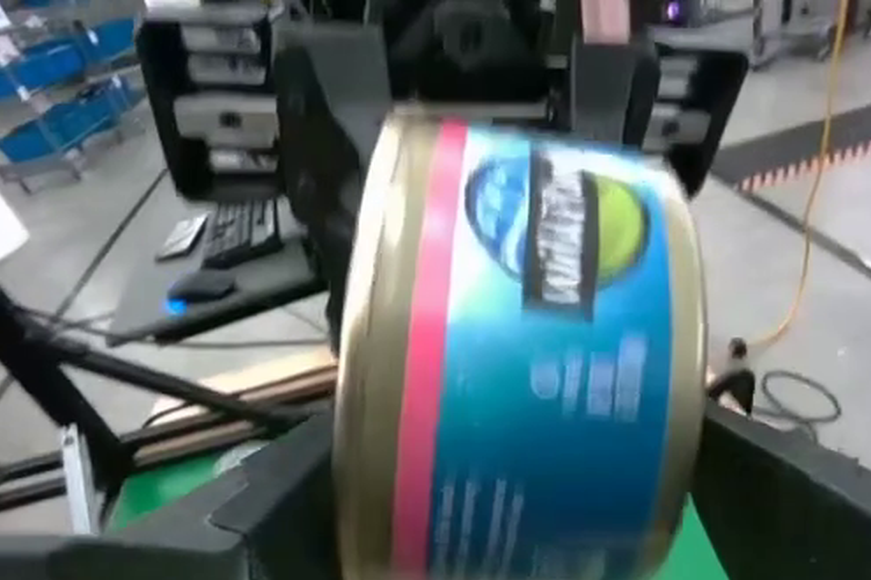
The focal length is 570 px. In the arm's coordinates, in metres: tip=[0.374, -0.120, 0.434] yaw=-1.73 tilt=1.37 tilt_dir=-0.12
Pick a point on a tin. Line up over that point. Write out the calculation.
Tin: at (514, 352)
Spot straight below the gripper: (534, 416)
Gap right in the image ~ 0.000 m
Gap up in the image ~ -0.020 m (measured in the arm's xy plane; from this camera angle, the point appears above the landing spot)
Image right, in the arm's axes = (cos(yaw), sin(yaw)) = (cos(-1.73), sin(-1.73)) = (-0.159, -0.987)
Image up, in the arm's axes = (-sin(yaw), cos(yaw)) = (0.987, -0.159)
Move = gap right * image right + gap up * image up = 0.000 * (-0.159, -0.987) + (-0.020) * (0.987, -0.159) = (-0.020, 0.003) m
Goal = tip + move = (0.374, -0.120) + (-0.020, 0.003) = (0.354, -0.117) m
Length of the move = sqrt((-0.020)**2 + 0.003**2) = 0.02022 m
Lined up before moving (within 0.02 m)? 0.02022 >= 0.02, so no
